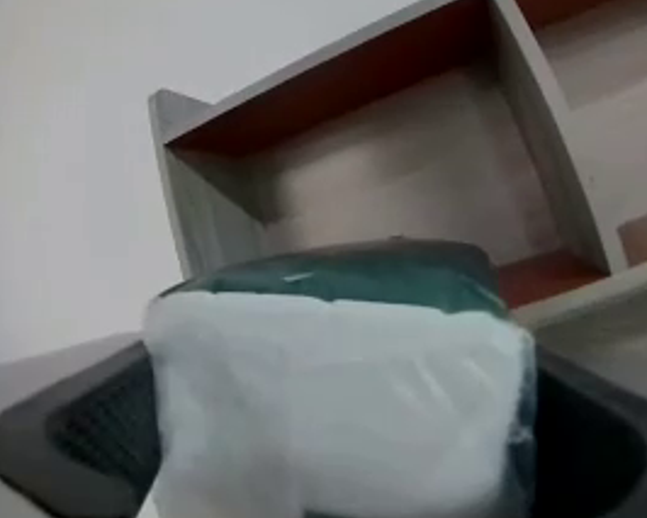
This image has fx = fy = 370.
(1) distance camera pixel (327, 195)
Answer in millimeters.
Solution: I'd say 396 millimeters.
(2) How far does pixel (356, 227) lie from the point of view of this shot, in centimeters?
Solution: Estimated at 38.9 centimeters.
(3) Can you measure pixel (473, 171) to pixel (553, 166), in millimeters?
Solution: About 96 millimeters apart.
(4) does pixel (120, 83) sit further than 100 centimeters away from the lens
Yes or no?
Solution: no
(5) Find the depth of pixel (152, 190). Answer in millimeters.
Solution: About 510 millimeters.
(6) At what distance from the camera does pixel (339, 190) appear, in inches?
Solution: Pixel (339, 190) sits about 15.3 inches away.
